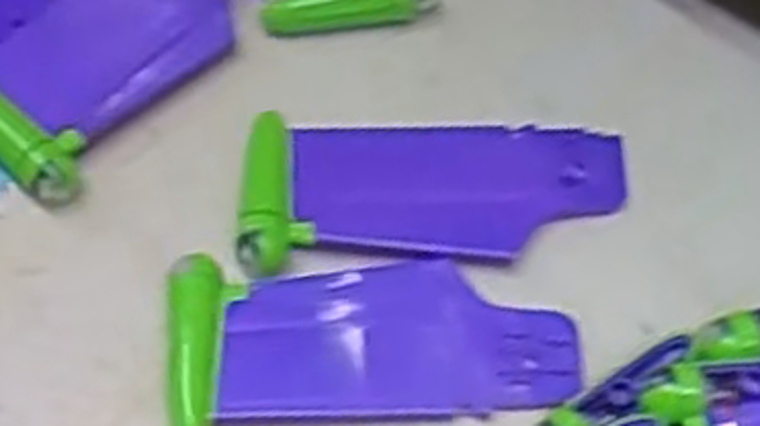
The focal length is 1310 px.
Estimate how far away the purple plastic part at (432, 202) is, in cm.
30.7
